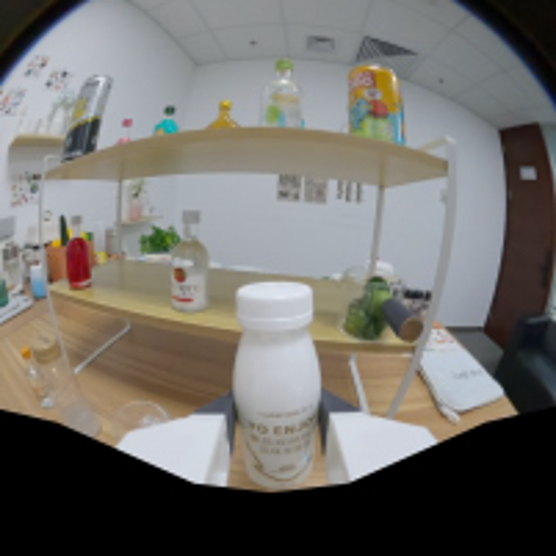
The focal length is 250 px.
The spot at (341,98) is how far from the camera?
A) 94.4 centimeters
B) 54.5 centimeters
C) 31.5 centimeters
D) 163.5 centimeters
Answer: D
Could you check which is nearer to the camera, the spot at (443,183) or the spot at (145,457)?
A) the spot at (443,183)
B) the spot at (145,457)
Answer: B
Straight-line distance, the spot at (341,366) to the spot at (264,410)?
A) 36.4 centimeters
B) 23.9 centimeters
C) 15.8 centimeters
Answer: A
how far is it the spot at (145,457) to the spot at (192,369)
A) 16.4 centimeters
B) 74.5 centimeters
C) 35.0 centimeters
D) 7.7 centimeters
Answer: C
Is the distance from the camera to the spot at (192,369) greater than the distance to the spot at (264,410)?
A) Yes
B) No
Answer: A
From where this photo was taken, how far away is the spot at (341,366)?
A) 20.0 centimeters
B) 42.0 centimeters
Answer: B
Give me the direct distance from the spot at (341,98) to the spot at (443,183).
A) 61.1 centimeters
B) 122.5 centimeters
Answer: B
